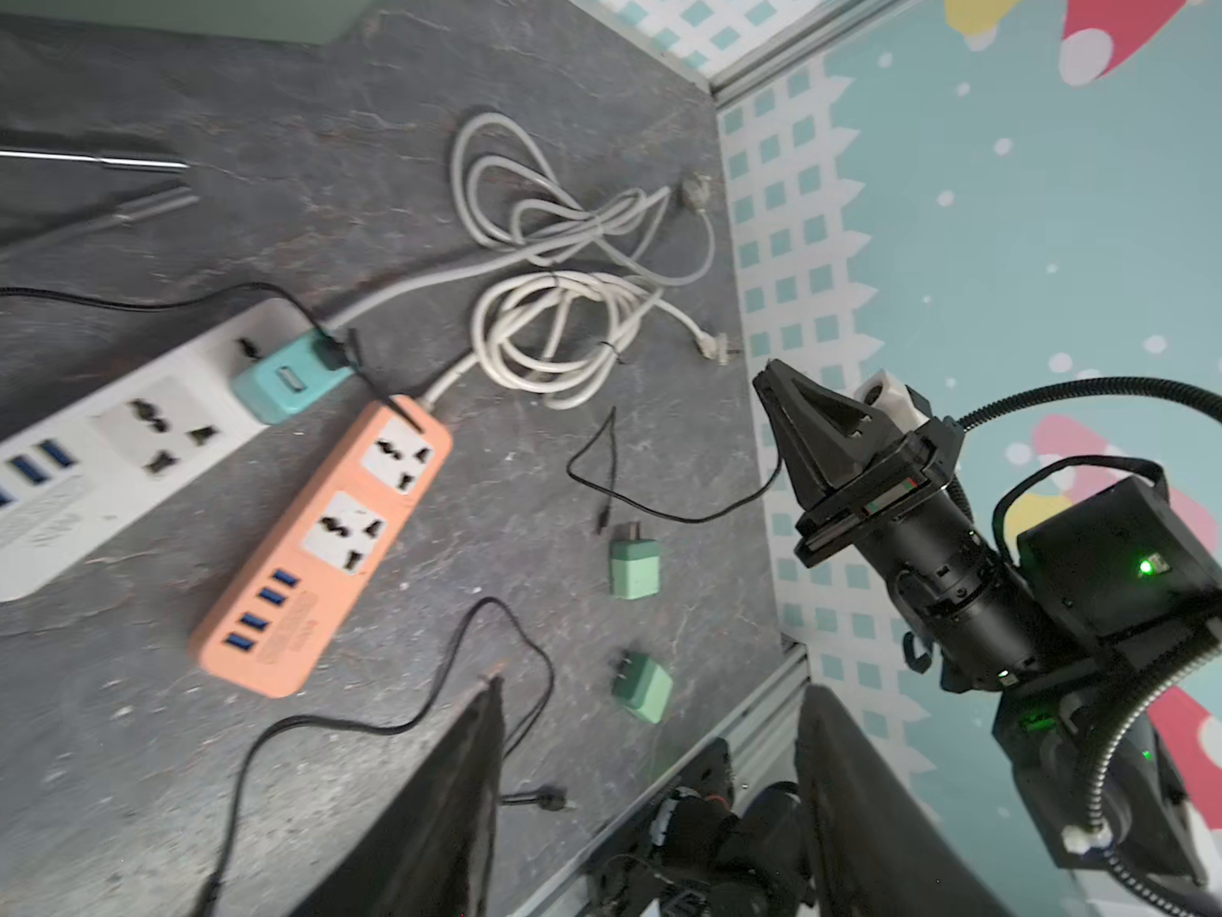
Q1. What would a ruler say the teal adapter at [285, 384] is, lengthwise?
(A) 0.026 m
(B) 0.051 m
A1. (B) 0.051 m

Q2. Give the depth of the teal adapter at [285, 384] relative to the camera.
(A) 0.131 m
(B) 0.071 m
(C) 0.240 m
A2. (C) 0.240 m

